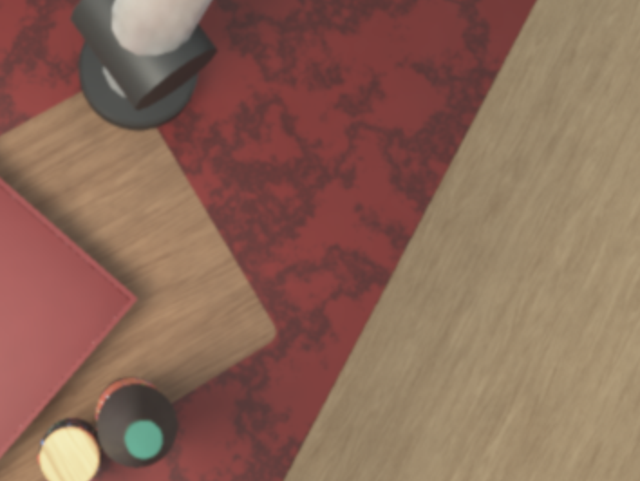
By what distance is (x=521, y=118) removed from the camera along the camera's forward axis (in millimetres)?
1905

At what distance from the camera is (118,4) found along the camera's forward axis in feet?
2.918

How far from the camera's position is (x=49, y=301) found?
1071mm

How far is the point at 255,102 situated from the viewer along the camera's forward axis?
1152 millimetres

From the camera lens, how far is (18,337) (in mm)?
1060

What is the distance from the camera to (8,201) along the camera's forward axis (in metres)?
1.071

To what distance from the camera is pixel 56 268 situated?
1.077 metres

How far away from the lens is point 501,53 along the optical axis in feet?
4.032
